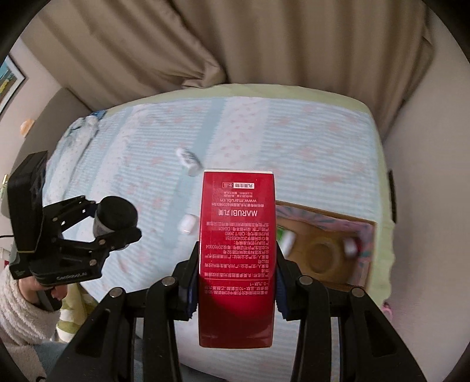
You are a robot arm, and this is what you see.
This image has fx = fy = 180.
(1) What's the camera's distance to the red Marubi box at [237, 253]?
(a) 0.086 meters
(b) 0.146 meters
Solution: a
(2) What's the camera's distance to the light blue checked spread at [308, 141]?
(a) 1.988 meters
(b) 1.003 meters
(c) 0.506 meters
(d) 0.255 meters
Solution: c
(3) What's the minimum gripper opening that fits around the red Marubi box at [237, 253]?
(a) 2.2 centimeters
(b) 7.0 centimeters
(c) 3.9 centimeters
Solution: c
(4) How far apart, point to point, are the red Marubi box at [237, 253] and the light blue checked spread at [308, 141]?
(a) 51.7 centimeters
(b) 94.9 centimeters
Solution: a
